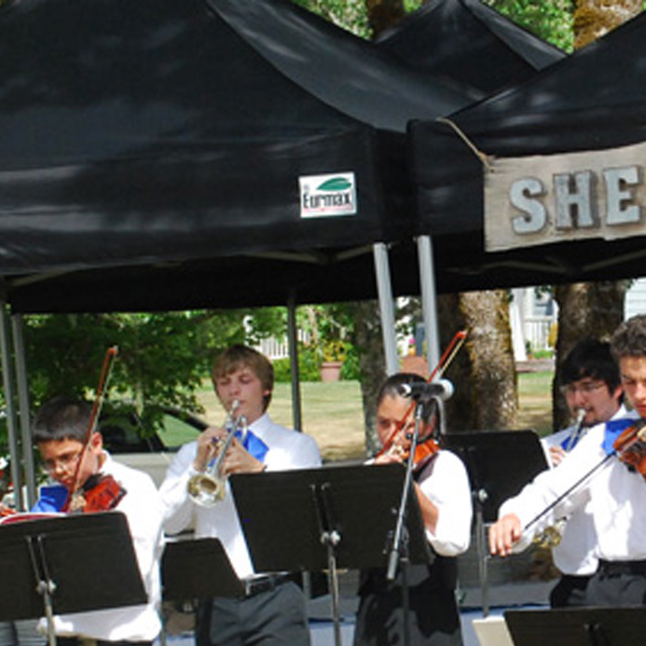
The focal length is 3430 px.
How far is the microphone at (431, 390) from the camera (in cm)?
1012.3
